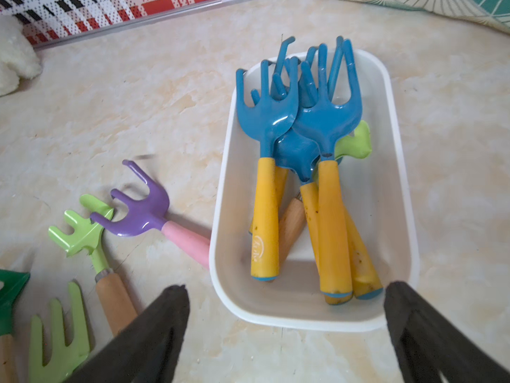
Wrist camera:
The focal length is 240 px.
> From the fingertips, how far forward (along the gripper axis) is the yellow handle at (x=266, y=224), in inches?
4.2 inches
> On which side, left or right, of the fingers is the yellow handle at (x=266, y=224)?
Left
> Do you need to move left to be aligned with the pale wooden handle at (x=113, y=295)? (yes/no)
Yes
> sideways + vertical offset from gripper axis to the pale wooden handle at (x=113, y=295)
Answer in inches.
Left: 7.2 inches, down: 5.5 inches
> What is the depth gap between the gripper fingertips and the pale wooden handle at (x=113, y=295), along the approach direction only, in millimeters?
106 millimeters
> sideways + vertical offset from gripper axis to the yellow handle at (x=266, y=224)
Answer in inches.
Left: 0.6 inches, down: 1.9 inches
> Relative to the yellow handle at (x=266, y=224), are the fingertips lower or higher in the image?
Lower
